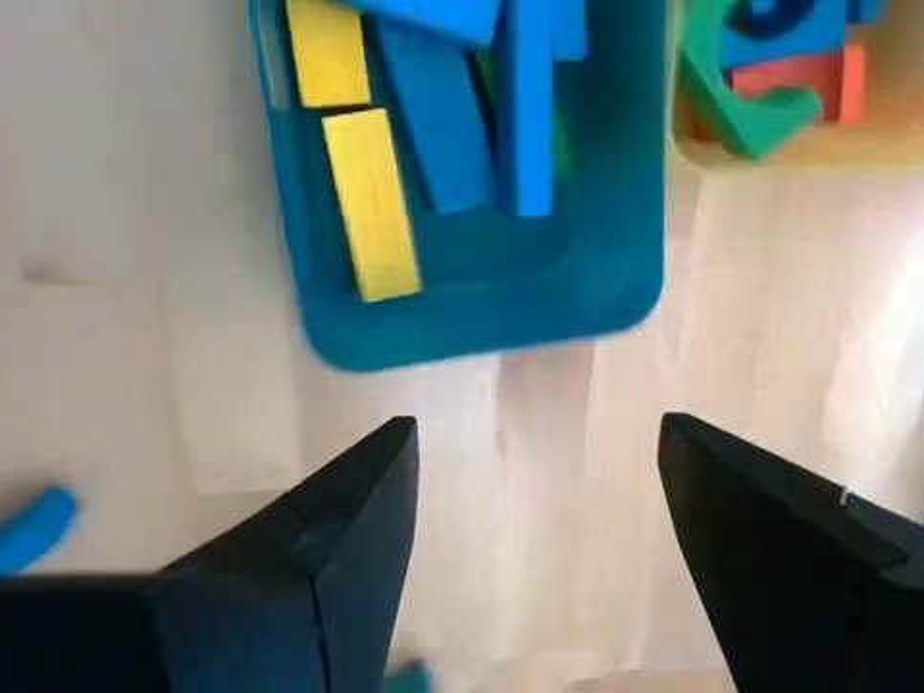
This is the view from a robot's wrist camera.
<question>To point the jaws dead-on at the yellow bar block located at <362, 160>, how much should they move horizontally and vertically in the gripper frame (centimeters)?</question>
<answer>5.3 centimeters to the left, then 3.9 centimeters up.</answer>
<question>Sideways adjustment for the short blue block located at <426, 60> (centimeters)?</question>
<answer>2.8 centimeters to the left.</answer>
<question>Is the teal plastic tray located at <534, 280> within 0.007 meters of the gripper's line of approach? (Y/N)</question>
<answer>N.</answer>
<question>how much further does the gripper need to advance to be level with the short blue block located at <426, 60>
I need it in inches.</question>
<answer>6.0 inches.</answer>
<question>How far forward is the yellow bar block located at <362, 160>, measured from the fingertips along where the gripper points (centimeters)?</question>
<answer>14.8 centimeters.</answer>
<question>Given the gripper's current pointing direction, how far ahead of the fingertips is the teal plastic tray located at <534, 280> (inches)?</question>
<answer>6.4 inches.</answer>
